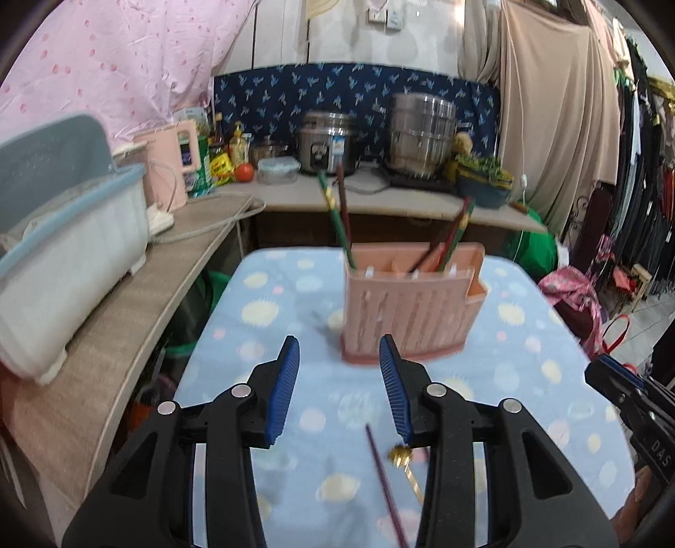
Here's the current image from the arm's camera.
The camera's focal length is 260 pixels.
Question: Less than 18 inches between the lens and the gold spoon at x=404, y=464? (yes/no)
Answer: yes

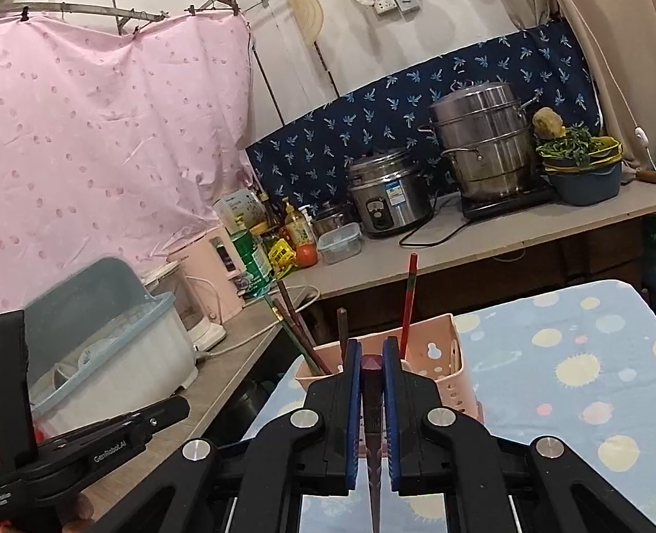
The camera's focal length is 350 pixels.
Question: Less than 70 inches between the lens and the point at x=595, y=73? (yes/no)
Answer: yes

